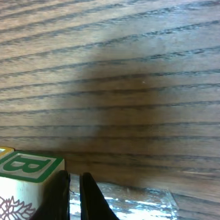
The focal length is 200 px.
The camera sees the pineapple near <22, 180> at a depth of 7.7 centimetres.
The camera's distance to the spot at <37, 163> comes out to 9.3 centimetres.
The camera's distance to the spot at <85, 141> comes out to 10.2 centimetres.
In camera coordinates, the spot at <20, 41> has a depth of 9.8 centimetres.
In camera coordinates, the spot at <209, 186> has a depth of 9.9 centimetres.
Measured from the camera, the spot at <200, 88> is 9.3 centimetres away.
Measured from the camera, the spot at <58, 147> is 10.4 centimetres away.
